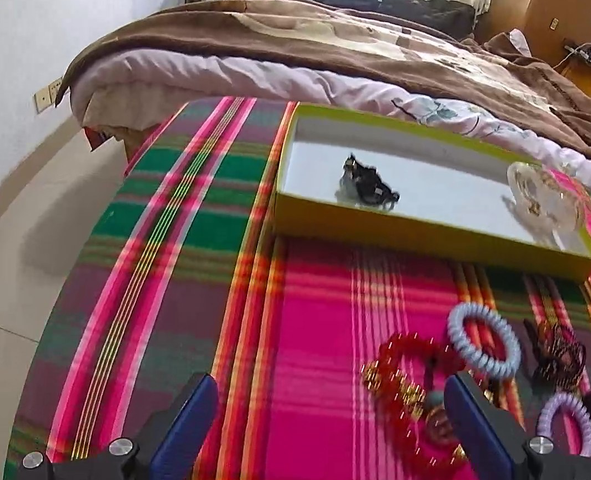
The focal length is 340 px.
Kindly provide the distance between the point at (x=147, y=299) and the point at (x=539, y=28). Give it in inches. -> 95.4 inches.
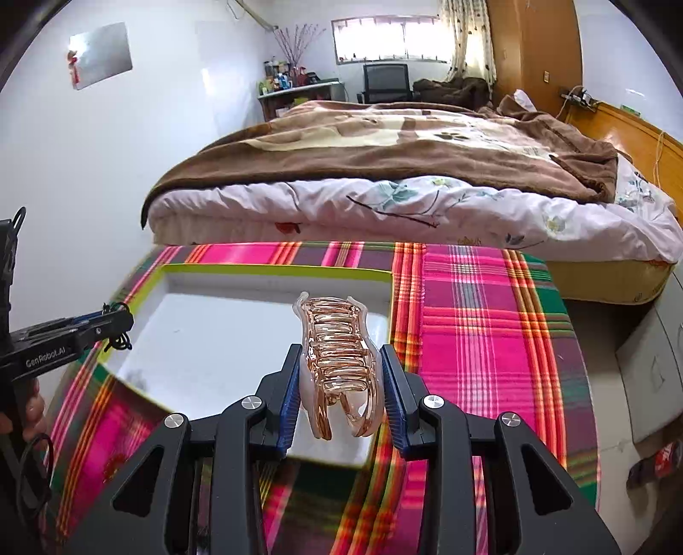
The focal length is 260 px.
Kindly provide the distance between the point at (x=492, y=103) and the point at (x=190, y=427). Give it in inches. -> 109.2 inches.
